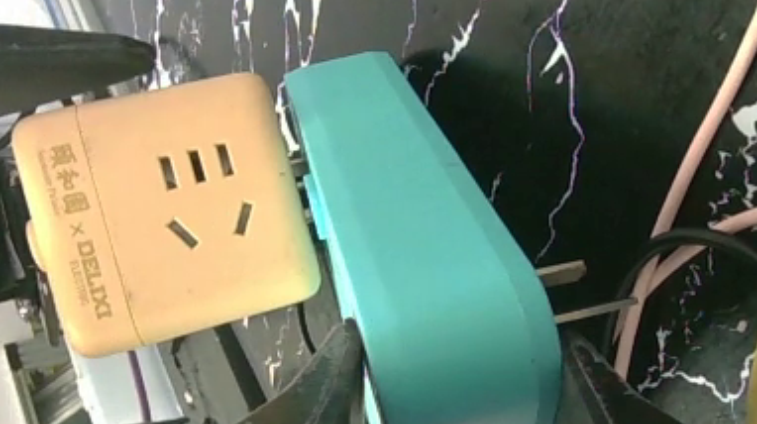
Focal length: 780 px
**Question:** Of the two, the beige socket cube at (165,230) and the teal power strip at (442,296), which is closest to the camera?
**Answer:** The teal power strip, I think.

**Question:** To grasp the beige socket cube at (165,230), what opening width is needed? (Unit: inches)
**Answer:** I'd say 2.3 inches.

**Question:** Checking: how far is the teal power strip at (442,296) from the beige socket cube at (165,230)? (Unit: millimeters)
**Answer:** Somewhere around 82 millimeters.

